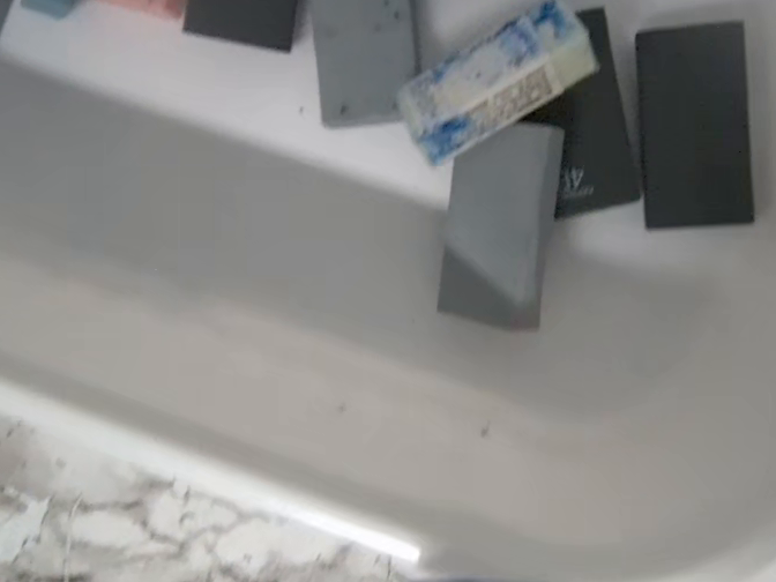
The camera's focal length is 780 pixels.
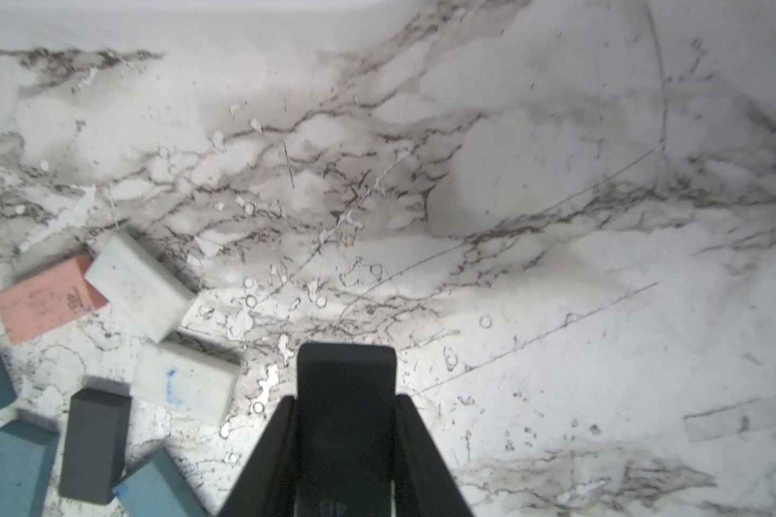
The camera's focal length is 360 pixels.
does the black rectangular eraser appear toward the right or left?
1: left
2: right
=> 1
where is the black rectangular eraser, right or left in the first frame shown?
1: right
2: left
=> 1
